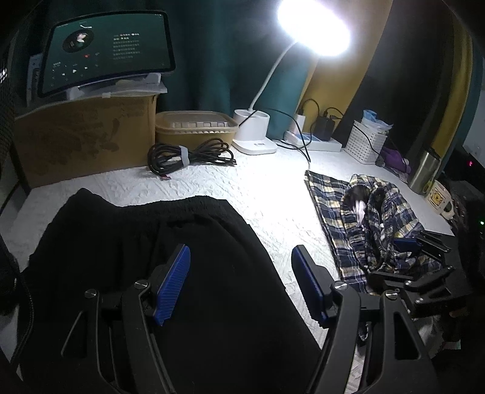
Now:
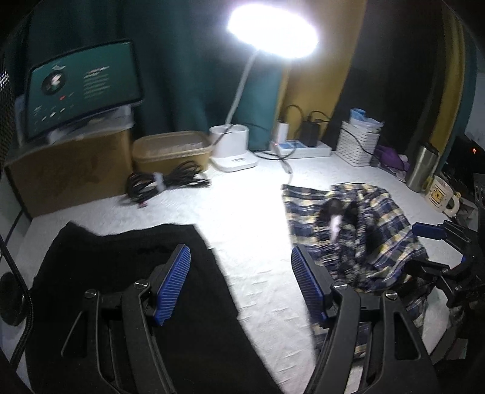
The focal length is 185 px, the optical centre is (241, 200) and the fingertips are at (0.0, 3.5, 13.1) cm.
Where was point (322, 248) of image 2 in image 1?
[349, 230]
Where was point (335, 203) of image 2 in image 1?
[358, 190]
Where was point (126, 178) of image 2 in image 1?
[148, 149]
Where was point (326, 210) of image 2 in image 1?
[350, 196]
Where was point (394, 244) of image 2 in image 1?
[406, 232]
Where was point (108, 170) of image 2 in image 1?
[130, 137]
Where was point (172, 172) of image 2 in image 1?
[197, 147]
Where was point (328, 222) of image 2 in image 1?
[352, 207]
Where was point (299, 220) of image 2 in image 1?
[325, 203]
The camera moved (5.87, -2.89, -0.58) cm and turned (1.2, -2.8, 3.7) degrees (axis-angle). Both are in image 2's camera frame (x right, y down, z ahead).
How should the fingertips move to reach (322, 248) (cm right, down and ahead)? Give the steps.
In image 1: (349, 230)
Lens distortion: too large to triangulate
Estimated depth ≈ 23.2 cm
Right of the camera ≈ 11.1 cm
Down from the camera ≈ 6.6 cm
Offset = (right, down, depth) - fingertips = (11.1, 6.6, 23.2) - (0.0, 3.5, 13.1) = (11.1, 3.1, 10.1) cm
Between the fingers? no
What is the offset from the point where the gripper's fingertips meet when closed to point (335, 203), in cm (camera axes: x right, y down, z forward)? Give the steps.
In image 1: (358, 190)
Lens distortion: too large to triangulate
Estimated depth ≈ 24.8 cm
Right of the camera ≈ 13.9 cm
Down from the camera ≈ 0.5 cm
Offset = (right, down, depth) - fingertips = (13.9, 0.5, 24.8) - (0.0, 3.5, 13.1) = (13.9, -3.0, 11.7) cm
Between the fingers? no
